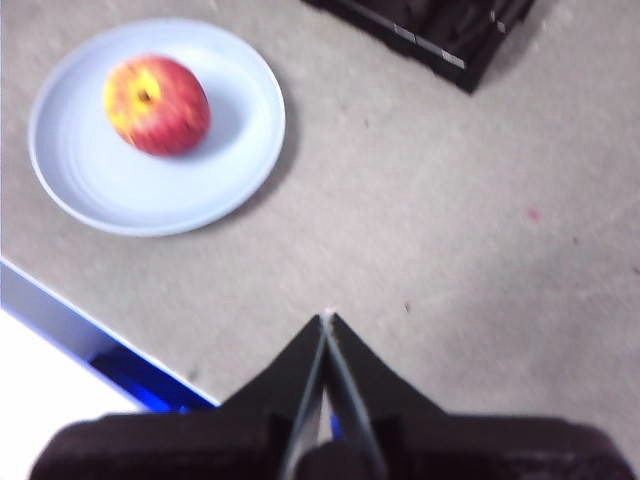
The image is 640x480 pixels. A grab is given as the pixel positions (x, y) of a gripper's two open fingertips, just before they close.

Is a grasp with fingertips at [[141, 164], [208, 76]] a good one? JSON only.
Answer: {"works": true}

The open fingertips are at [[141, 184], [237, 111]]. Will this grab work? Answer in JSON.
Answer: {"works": false, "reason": "slips"}

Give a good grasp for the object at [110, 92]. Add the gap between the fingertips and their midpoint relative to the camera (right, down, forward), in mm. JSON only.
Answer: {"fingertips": [[103, 137], [218, 89]], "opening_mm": 89, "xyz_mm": [-122, -93, 333]}

